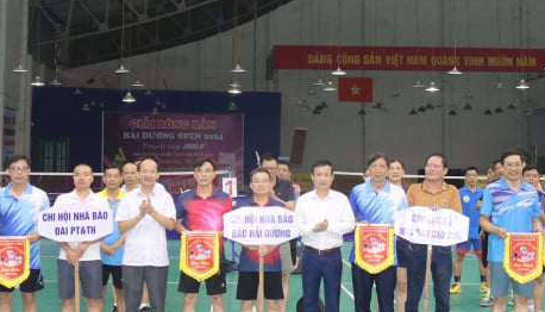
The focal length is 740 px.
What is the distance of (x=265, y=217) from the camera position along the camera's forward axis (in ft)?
22.7

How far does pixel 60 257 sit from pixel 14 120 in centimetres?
1924

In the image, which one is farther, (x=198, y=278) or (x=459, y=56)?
(x=459, y=56)

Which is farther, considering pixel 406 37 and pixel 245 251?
pixel 406 37

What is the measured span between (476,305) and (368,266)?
13.4ft

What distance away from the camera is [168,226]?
23.1 feet

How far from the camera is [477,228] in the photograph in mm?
11114

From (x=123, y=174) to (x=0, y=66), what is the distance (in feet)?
50.5

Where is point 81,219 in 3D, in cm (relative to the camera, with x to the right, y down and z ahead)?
(-180, 60, 703)

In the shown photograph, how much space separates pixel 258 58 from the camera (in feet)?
107

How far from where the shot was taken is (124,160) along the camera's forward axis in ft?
96.6

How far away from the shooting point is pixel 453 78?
1313 inches

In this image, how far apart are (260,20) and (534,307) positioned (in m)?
25.3

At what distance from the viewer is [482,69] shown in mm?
26350

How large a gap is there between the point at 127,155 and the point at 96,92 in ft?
9.03

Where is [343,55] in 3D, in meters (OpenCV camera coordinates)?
(2.51, -3.56, 26.02)

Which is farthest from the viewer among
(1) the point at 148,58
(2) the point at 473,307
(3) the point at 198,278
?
(1) the point at 148,58

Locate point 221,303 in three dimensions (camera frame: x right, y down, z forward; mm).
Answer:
(-490, 1430, 7208)

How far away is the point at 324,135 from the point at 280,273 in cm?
2600

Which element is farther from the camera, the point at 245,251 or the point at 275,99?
the point at 275,99

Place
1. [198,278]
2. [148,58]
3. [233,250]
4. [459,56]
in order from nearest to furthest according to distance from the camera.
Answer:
[198,278] → [233,250] → [459,56] → [148,58]

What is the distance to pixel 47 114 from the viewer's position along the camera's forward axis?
28779mm

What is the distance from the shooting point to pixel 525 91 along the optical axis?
33471mm
